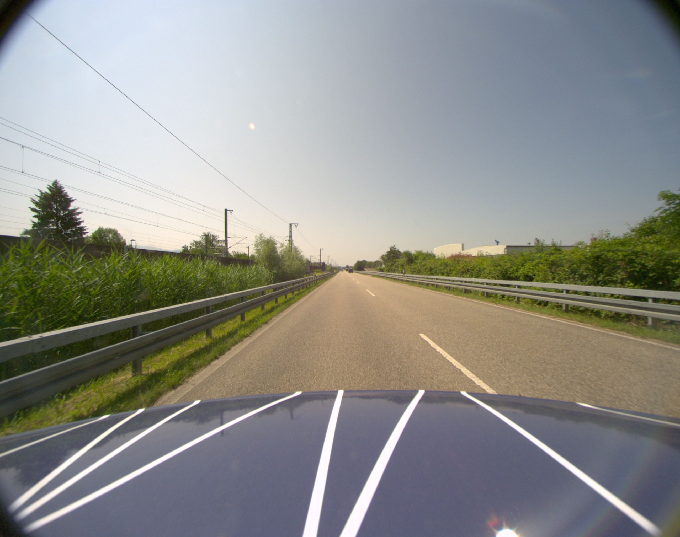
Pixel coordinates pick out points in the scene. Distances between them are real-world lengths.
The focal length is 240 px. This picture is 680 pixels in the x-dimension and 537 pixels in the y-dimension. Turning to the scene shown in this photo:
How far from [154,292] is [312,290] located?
1276 centimetres

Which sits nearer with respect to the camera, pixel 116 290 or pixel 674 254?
pixel 116 290

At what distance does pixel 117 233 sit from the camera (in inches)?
1649

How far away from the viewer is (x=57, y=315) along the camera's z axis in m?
4.29

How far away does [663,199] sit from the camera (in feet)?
21.7

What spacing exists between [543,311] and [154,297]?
11912 millimetres

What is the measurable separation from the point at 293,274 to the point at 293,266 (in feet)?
5.07

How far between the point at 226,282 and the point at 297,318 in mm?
3724

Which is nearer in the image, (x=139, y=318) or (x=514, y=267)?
(x=139, y=318)

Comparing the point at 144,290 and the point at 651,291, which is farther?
the point at 651,291

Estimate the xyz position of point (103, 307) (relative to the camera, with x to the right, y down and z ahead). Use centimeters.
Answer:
(-478, 72, 479)

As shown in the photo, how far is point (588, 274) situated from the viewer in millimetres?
7988

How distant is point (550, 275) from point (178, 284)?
1346cm

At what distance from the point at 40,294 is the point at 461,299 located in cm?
1330

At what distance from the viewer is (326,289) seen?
20286 mm

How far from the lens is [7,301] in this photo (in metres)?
3.66

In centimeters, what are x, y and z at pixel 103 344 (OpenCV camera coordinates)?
(-313, 96, 314)

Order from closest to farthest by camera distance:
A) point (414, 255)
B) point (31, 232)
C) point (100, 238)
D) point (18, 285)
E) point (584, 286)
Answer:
point (18, 285) → point (584, 286) → point (414, 255) → point (100, 238) → point (31, 232)

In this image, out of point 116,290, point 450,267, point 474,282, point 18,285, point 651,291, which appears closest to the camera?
point 18,285

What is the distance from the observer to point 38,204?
170ft

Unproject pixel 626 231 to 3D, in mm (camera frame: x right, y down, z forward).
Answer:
(12447, -1748, 10414)

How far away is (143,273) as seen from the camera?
5999 mm

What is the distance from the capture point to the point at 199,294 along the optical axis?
26.3ft
